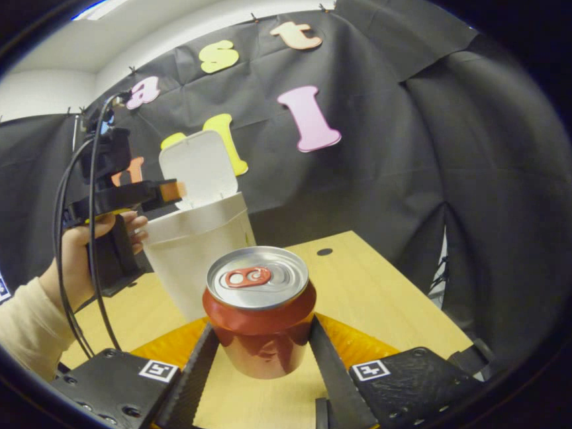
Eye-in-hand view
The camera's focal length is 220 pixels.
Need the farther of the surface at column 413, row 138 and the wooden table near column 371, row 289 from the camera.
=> Looking at the surface at column 413, row 138 and the wooden table near column 371, row 289, the one further back is the surface at column 413, row 138.
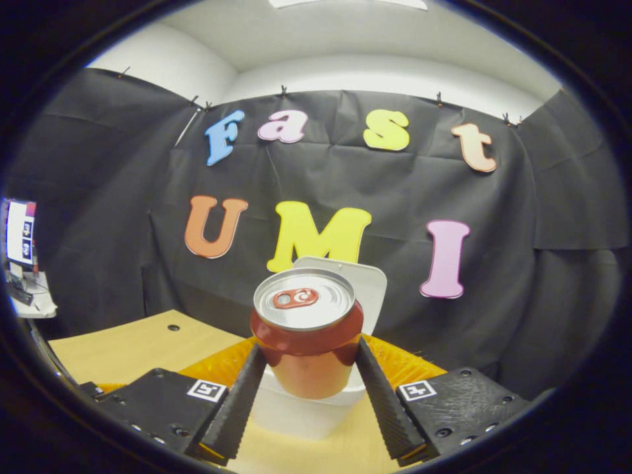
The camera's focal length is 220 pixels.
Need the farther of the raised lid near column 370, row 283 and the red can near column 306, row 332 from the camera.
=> Looking at the raised lid near column 370, row 283 and the red can near column 306, row 332, the one further back is the raised lid.
